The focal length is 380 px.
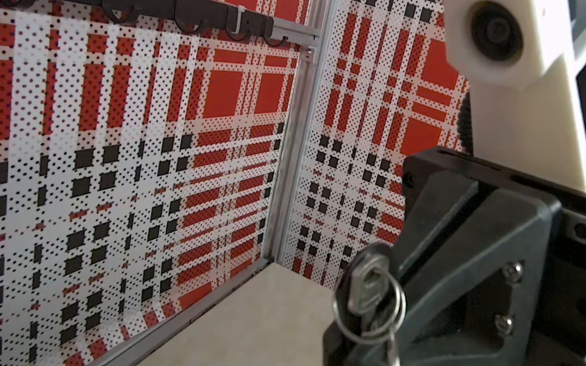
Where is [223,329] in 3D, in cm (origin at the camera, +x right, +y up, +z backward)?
(-10.2, -22.2, -68.2)

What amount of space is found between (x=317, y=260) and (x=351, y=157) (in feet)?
0.806

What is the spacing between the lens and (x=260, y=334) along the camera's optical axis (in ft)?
2.224

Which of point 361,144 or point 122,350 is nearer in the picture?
point 122,350

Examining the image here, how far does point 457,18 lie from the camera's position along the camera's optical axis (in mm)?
112

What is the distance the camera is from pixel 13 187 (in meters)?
0.465

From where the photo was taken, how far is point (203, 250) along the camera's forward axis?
2.501ft

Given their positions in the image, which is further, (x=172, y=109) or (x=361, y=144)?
(x=361, y=144)

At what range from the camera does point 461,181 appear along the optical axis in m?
0.139

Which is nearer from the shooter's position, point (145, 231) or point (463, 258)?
point (463, 258)

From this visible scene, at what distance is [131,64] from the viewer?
1.642 feet

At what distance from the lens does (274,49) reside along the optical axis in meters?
0.693

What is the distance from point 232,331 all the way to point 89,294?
0.669 feet

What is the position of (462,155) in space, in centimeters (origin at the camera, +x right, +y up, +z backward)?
(7.7, 1.2, -16.1)

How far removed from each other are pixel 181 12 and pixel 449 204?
417 mm

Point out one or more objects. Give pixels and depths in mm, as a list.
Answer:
- silver key (370, 287): 111 mm

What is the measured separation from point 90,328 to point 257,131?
366 mm

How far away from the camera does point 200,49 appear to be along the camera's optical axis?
56.8 cm
